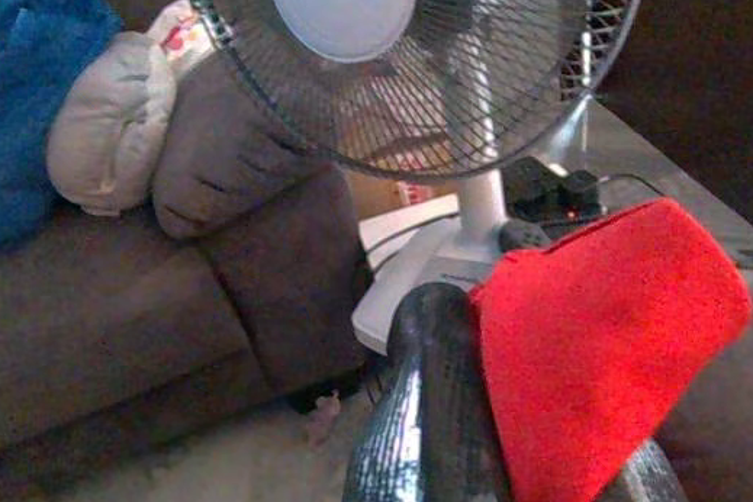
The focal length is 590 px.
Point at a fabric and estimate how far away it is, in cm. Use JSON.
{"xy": [113, 118], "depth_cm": 78.3}
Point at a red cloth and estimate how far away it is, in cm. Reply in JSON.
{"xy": [599, 325], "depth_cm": 6.3}
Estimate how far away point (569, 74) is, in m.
0.403
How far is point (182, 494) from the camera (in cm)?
99.1
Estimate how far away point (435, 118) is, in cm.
45.7
